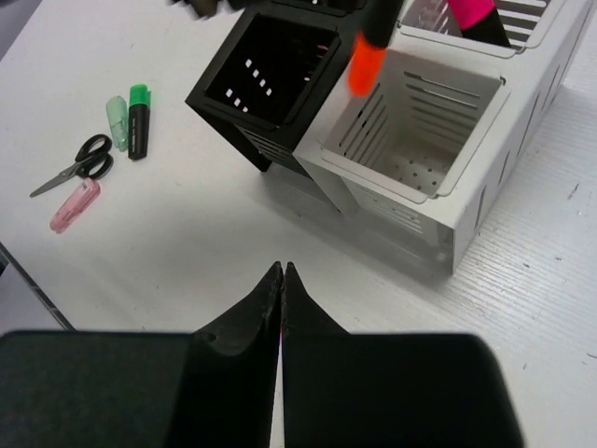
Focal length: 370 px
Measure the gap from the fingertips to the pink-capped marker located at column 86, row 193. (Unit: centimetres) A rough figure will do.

42 centimetres

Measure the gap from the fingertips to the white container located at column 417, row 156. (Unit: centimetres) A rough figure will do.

21 centimetres

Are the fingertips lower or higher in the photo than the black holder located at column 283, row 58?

lower

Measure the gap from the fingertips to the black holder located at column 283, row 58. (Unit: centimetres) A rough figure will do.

23 centimetres

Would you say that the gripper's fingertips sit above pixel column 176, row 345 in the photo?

yes

